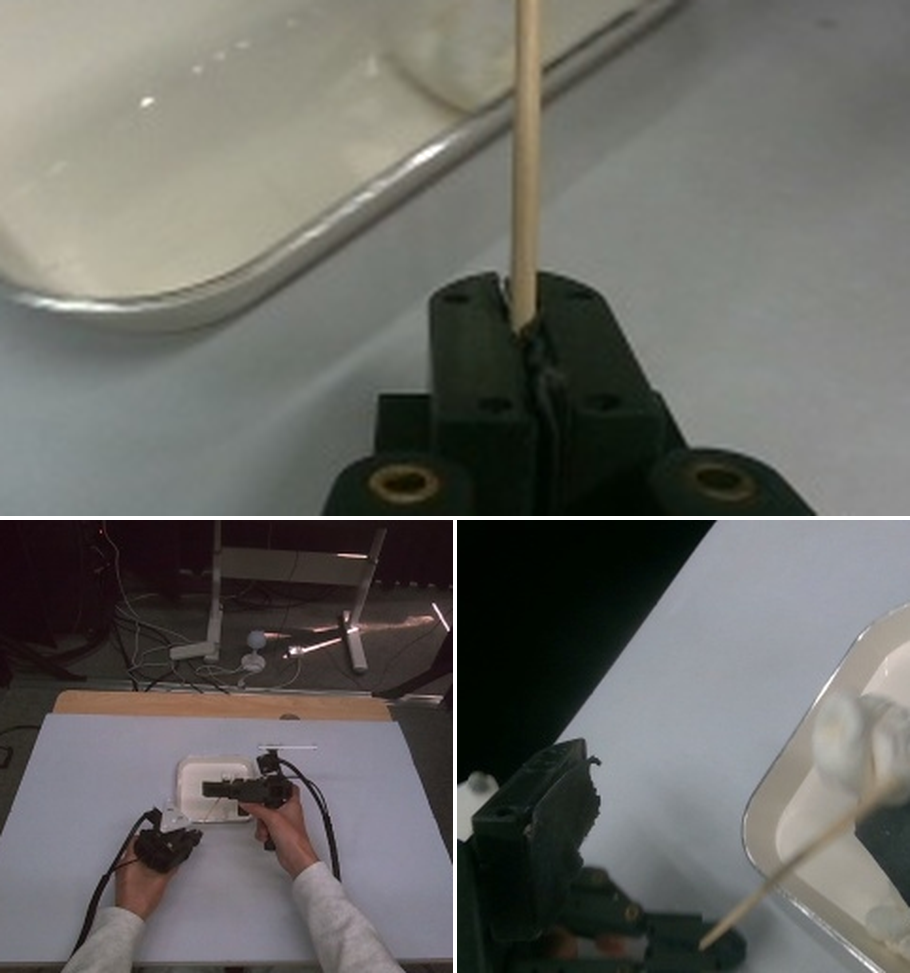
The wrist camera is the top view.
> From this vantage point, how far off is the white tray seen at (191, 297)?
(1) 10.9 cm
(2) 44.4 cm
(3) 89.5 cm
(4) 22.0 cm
1
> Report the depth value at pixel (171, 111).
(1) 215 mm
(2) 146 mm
2
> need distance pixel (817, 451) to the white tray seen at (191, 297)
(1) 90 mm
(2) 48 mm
1
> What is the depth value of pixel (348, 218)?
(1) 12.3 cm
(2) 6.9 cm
1
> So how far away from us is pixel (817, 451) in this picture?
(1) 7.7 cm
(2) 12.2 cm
2
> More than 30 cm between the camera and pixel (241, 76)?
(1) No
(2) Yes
1
